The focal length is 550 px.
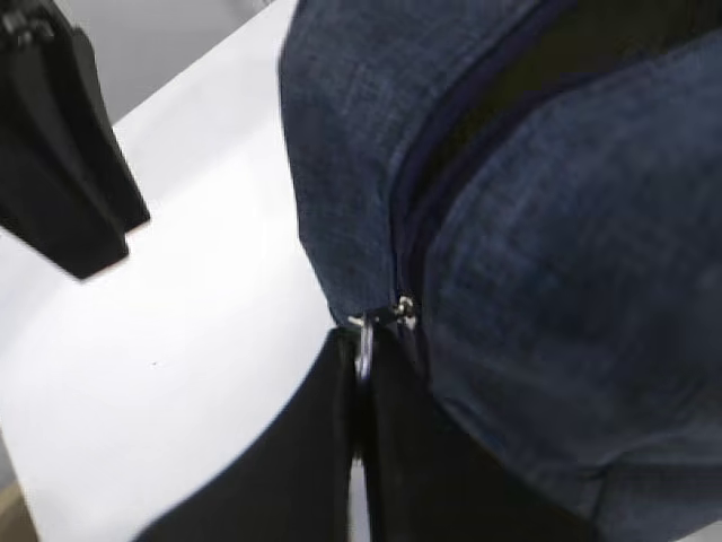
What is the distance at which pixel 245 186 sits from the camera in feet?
1.489

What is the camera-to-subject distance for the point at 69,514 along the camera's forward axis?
0.306 m

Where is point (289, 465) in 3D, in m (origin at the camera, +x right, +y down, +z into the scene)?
(-0.010, 0.028, 0.072)

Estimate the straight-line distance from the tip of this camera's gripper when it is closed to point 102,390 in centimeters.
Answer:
29.8

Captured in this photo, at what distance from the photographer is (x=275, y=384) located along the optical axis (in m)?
0.313

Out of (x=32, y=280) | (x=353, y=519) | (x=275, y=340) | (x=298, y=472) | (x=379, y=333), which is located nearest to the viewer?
(x=298, y=472)

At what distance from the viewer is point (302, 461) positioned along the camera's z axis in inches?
2.87

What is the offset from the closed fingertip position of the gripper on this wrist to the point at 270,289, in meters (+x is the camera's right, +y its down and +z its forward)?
(-0.060, 0.000, 0.242)

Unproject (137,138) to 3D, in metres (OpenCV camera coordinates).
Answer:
(-0.241, -0.119, 0.592)

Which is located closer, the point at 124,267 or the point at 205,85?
the point at 124,267

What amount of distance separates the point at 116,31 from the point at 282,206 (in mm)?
652

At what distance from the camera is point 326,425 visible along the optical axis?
8.2 cm

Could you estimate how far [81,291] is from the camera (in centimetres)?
44.3

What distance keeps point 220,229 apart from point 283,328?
0.127 meters

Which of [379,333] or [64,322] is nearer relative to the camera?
[379,333]

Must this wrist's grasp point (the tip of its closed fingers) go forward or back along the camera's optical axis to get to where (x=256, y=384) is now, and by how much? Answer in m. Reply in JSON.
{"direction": "forward", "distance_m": 0.196}

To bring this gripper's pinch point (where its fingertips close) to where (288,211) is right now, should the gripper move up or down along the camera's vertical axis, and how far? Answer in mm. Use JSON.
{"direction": "up", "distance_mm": 54}

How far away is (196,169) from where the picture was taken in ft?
1.645

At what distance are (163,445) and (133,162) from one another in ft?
1.105

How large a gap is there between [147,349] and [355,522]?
195mm

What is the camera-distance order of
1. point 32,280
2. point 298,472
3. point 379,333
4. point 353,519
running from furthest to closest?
point 32,280 → point 353,519 → point 379,333 → point 298,472

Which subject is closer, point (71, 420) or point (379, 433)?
point (379, 433)

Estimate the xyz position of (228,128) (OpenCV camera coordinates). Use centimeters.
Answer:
(-12.9, -11.7, 53.0)

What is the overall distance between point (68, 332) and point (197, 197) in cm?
14.4

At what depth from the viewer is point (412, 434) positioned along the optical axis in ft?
0.261

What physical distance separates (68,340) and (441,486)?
1.344 feet

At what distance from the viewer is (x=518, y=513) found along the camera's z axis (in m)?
0.060
